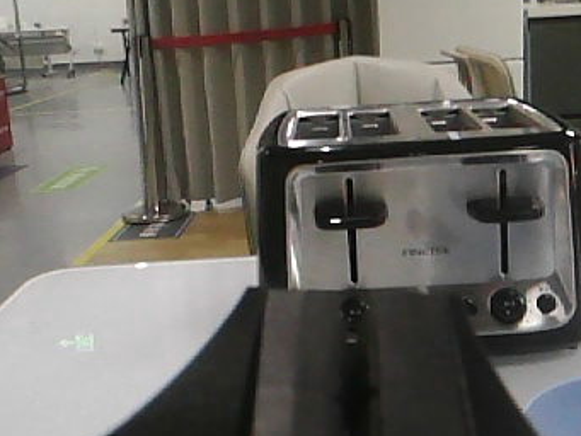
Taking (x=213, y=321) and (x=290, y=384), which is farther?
(x=213, y=321)

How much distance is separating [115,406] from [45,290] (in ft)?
0.996

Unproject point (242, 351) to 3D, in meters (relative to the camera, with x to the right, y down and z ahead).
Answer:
(-0.005, 0.016, 0.100)

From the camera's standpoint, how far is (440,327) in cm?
10.6

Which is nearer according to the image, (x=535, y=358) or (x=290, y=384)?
(x=290, y=384)

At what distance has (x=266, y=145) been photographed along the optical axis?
2.141ft

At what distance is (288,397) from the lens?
9.3 centimetres

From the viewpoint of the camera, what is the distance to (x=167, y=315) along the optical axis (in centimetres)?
80.3

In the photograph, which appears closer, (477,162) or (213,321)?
(477,162)

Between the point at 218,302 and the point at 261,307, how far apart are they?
0.721 metres

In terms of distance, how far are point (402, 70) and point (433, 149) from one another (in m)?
1.006

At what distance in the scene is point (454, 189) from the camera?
0.617 meters

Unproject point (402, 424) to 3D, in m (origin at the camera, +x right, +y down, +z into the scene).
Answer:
(0.012, 0.021, 0.087)

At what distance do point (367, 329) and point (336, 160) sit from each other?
516mm

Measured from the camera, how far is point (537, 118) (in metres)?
0.688

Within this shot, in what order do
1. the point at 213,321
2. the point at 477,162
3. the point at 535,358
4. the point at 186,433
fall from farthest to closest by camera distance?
the point at 213,321 → the point at 535,358 → the point at 477,162 → the point at 186,433

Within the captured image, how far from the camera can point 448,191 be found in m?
0.618

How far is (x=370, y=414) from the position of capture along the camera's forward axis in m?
0.090

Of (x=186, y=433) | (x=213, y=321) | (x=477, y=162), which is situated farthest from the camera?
(x=213, y=321)

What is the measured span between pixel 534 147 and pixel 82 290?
0.501 m

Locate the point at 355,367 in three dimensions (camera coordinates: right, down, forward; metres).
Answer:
(0.008, 0.017, 0.098)

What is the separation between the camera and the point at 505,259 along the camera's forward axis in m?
0.630
